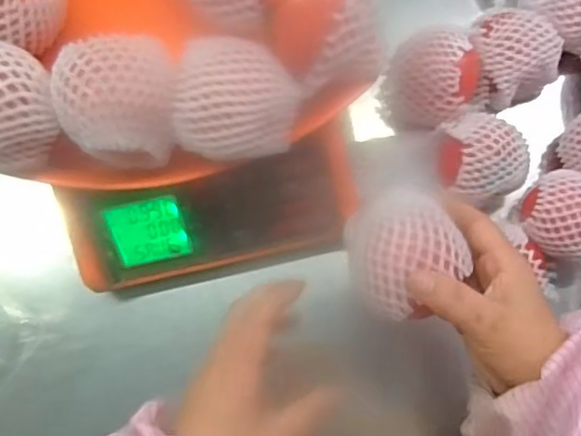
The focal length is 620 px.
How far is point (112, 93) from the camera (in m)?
0.365
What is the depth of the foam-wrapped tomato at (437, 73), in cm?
50.6
